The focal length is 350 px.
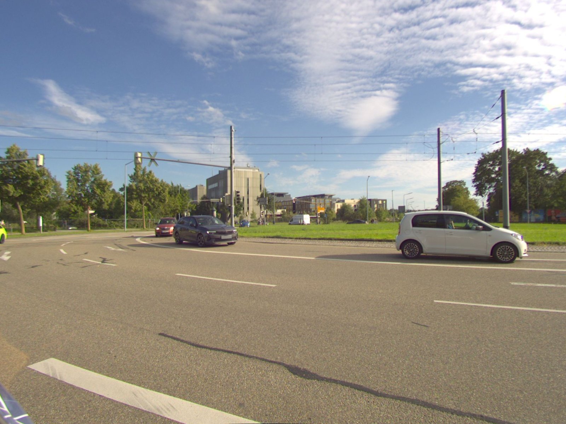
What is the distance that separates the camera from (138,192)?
53593mm

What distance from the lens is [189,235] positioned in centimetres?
1693

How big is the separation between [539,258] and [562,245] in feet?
13.2

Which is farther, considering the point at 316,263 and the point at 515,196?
the point at 515,196

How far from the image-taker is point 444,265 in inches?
377

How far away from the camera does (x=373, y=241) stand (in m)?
16.7

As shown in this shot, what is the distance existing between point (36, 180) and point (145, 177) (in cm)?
2008

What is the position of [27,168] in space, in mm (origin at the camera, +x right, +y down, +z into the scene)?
(-26296, -4343, 35396)

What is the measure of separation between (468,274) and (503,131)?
17.9 m

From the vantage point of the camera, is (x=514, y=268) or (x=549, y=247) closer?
(x=514, y=268)

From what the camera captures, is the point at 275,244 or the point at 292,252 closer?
the point at 292,252

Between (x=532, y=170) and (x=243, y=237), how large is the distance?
252ft

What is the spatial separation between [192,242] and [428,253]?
1043 cm

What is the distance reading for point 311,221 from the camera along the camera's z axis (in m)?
79.6

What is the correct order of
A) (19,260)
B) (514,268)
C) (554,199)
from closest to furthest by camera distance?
(514,268), (19,260), (554,199)

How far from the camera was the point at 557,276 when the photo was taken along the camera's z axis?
25.6ft

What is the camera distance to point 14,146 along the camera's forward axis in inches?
1439

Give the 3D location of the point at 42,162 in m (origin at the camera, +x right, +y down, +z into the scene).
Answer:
(-17.62, -3.51, 25.27)

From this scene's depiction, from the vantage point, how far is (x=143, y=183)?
56276mm

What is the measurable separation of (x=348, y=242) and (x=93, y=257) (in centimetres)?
1112

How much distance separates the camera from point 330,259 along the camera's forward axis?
1111cm

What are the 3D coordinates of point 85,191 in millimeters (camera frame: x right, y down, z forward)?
(-25746, -2594, 45108)

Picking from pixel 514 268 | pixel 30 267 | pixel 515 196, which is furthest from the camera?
pixel 515 196
